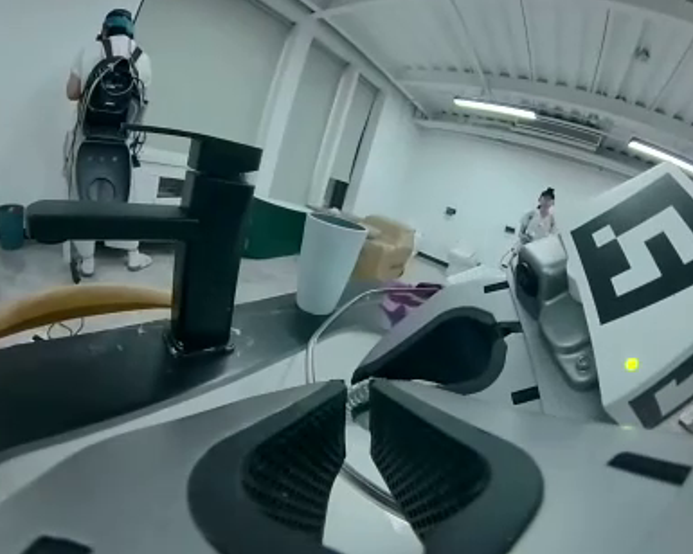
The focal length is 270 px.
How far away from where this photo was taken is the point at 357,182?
4.335m

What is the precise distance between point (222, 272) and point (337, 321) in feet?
0.615

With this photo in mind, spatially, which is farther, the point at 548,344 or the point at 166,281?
the point at 166,281

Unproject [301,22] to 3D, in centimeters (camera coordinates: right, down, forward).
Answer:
(-54.3, -287.1, 228.0)

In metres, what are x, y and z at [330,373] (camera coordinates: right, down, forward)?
(-0.017, 0.099, 0.274)

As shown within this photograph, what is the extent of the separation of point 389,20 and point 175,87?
2.461 m

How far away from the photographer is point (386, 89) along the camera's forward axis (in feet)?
12.244

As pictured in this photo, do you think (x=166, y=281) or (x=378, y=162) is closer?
(x=166, y=281)

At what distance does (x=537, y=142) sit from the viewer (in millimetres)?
3432

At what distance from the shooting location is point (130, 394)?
0.166m

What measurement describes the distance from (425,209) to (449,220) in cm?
51.8

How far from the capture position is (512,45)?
6.562ft

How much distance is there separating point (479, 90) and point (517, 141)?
49.37 inches

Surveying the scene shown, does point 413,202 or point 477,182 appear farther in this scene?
point 413,202

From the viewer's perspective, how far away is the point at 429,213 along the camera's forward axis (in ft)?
16.438

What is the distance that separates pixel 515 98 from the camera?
305.5 centimetres

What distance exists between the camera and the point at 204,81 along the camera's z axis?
2073 mm

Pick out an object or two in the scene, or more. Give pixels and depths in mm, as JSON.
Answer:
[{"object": "black faucet", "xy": [202, 259], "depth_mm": 190}]
